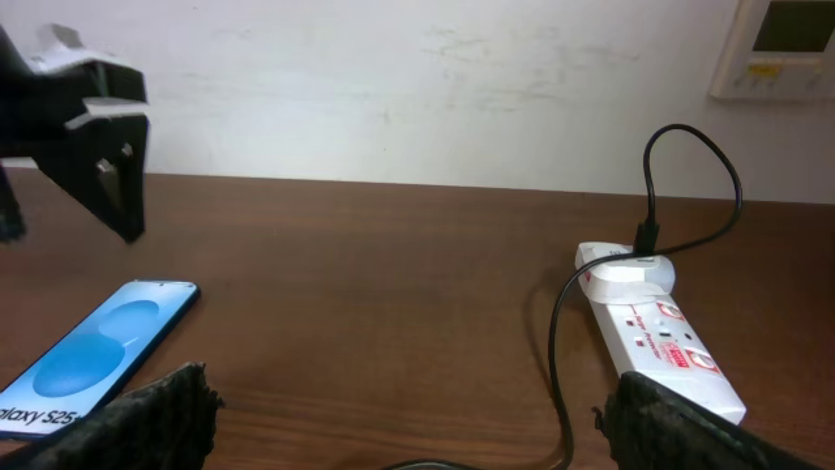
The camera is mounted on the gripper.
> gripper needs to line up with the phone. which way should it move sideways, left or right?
Left
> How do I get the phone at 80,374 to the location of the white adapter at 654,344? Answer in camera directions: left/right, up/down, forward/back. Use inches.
Right: 16.3 in / up: 0.8 in / forward: 0.3 in
